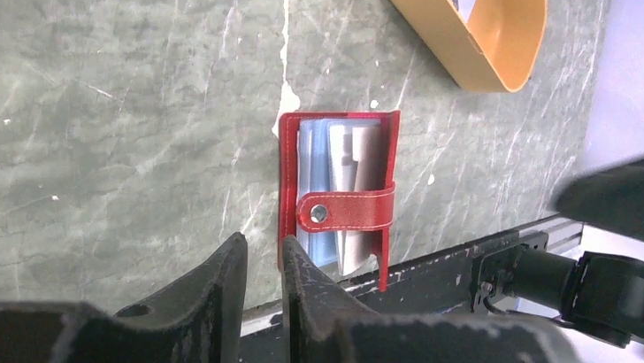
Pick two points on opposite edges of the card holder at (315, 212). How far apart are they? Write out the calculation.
Actual size: about 6.8 cm
Edges: (279, 193), (393, 200)
Size in the image = sqrt((393 - 279)^2 + (200 - 193)^2) = 114 px
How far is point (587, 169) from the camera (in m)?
0.62
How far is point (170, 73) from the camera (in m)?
0.19
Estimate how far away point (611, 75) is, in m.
0.61
